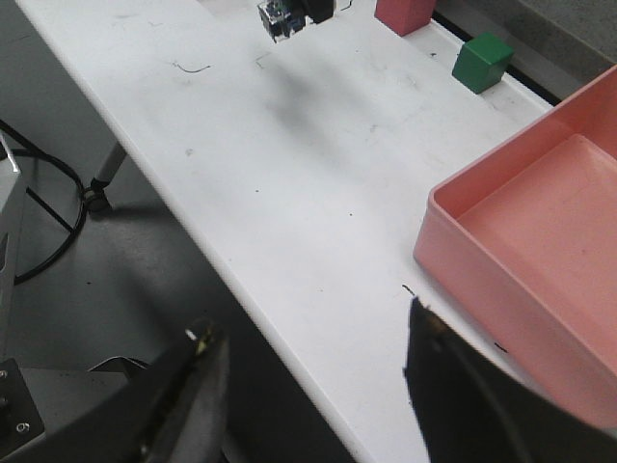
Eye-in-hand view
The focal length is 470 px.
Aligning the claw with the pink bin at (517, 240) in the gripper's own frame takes 8in right and 5in down.
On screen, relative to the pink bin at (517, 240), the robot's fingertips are lower.
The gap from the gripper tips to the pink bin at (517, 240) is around 17in.
